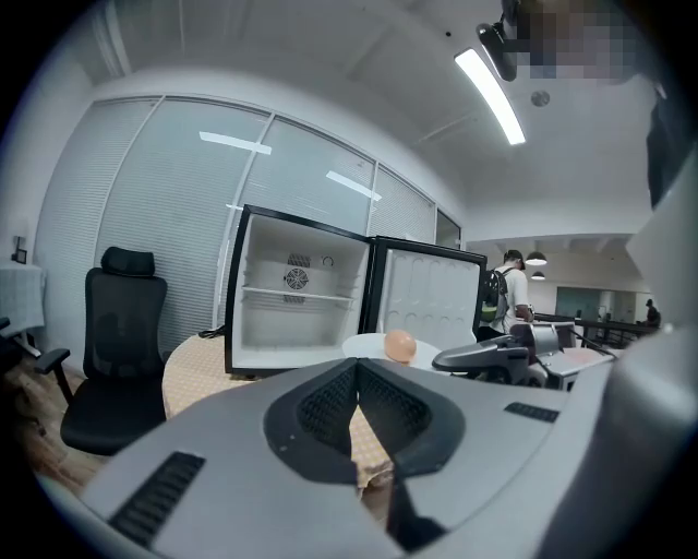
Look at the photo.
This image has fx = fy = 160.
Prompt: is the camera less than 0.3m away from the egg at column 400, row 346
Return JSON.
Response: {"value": true}

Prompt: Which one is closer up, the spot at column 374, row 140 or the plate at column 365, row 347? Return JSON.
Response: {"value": "plate at column 365, row 347"}

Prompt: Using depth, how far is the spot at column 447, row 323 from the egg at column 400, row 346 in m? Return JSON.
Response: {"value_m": 0.389}

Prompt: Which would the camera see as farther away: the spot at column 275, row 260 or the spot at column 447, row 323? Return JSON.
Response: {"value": "spot at column 275, row 260"}

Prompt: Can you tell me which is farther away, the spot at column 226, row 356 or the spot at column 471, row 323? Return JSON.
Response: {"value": "spot at column 471, row 323"}

